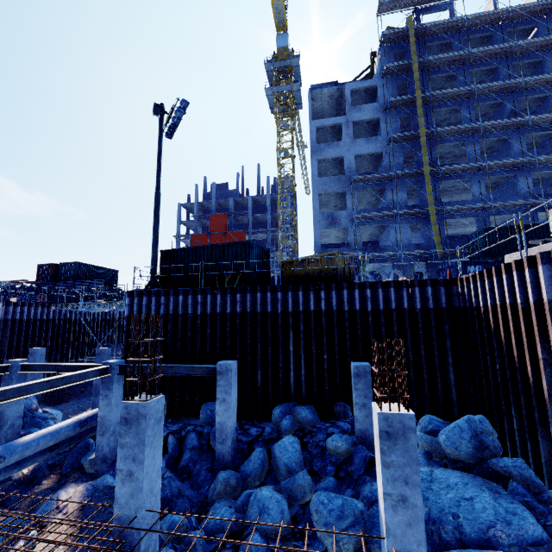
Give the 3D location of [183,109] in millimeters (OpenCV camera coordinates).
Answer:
(-5643, -10157, 16797)

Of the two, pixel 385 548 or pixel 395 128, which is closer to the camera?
pixel 385 548

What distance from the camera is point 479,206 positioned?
25.6 m

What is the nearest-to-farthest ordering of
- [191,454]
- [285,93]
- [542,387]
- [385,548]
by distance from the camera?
1. [385,548]
2. [542,387]
3. [191,454]
4. [285,93]

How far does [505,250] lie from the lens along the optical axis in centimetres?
2114

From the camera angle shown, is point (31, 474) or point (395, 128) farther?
point (395, 128)

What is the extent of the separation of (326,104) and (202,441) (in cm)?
3695

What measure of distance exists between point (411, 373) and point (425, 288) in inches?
143

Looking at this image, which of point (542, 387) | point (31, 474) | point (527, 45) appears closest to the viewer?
point (542, 387)

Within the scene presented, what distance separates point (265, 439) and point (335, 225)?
74.2 ft

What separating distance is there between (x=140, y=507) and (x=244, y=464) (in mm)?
4948

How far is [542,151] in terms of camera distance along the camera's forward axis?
29.0 m

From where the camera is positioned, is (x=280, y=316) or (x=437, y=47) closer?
(x=280, y=316)

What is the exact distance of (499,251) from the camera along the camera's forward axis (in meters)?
21.2

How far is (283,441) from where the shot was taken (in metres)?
9.63

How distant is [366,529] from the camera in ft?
21.1

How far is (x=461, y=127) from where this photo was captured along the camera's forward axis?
26.4 meters

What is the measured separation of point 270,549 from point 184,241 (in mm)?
58910

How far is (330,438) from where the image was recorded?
31.0 ft

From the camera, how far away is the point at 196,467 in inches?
397

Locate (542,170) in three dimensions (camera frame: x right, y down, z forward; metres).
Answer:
(25.20, -10.01, 26.14)

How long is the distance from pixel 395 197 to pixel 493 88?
13821 mm

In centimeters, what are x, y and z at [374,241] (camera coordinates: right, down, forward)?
(1283, -442, 3584)
